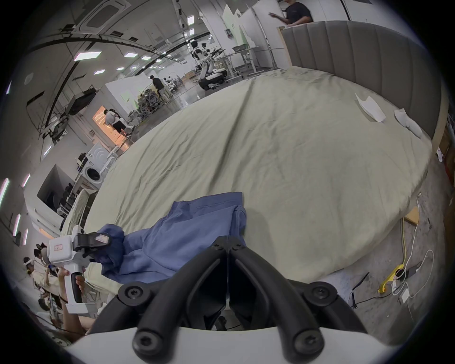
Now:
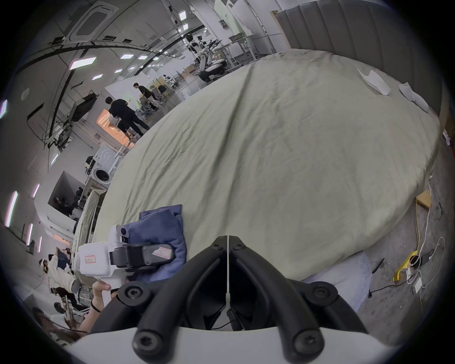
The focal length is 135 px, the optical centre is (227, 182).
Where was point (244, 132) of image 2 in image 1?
[240, 154]
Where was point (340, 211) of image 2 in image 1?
[323, 237]
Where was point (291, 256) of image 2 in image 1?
hidden
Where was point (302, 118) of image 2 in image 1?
[296, 145]
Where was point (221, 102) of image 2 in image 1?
[220, 117]
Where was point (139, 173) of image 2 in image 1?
[133, 180]
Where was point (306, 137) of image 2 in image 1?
[298, 164]
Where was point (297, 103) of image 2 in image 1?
[293, 128]
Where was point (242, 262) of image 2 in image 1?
on the gripper
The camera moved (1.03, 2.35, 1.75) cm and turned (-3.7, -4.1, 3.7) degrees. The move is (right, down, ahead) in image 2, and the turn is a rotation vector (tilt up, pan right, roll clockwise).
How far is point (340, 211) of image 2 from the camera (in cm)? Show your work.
In image 1: (323, 237)
Lens distortion: too large to triangulate
Estimated depth ≈ 13.1 cm
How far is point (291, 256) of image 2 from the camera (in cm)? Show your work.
In image 1: hidden, so can't triangulate
Estimated depth ≈ 13.8 cm
